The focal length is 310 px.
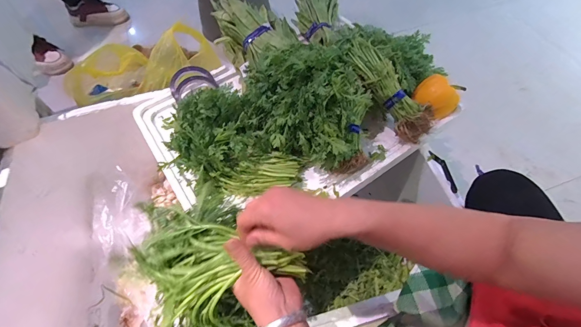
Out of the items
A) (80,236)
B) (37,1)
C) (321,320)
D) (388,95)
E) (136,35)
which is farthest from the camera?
(136,35)

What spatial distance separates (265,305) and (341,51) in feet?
1.446

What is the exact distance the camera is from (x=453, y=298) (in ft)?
1.572

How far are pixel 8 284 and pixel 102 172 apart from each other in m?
0.305

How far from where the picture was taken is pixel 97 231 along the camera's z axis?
2.528 feet

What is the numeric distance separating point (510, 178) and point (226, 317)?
476mm

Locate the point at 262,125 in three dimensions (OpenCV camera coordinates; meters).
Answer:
(-0.050, -0.069, 0.563)

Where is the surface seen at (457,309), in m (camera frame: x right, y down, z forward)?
(0.250, 0.219, 0.468)

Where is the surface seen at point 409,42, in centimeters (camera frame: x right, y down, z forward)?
(25.9, -26.3, 67.8)

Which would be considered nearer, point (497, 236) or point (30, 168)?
point (497, 236)

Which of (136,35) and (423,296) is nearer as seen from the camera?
(423,296)

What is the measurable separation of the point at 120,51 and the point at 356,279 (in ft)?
2.938

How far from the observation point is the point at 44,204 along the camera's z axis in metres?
0.719

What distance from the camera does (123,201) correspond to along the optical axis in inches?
31.71

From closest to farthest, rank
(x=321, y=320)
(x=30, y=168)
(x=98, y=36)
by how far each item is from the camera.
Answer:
(x=321, y=320) → (x=30, y=168) → (x=98, y=36)

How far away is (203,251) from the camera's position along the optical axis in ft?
1.212

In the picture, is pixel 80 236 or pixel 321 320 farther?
pixel 80 236

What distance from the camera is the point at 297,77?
52.0 cm

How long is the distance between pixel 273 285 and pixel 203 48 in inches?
27.73

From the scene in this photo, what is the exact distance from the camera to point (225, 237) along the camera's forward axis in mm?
382

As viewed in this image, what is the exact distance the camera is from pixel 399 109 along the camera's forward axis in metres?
0.557

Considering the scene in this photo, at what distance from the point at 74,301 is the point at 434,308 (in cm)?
78.4

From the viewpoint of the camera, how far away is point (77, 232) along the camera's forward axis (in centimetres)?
79.6
